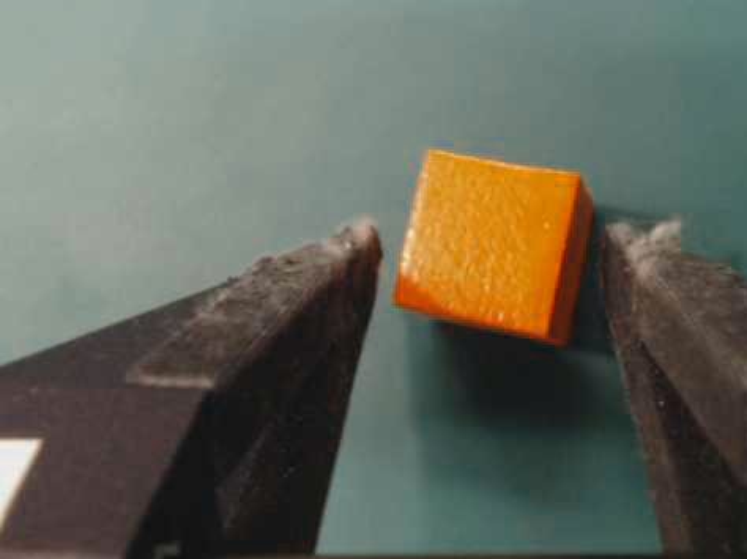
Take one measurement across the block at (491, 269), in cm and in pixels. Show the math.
True span ~ 2.2 cm
Endpoints: (480, 328), (512, 164)
Span in pixels = sqrt((512 - 480)**2 + (328 - 164)**2) = 167 px
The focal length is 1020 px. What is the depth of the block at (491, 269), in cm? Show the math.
Distance = focal length * true span / span in pixels = 1020 * 2.2 / 167 = 13.4 cm
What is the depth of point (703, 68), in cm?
16.5
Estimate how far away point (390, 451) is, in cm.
16.3
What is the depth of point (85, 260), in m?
0.176
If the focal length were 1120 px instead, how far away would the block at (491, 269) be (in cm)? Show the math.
Distance = focal length * true span / span in pixels = 1120 * 2.2 / 167 = 14.8 cm
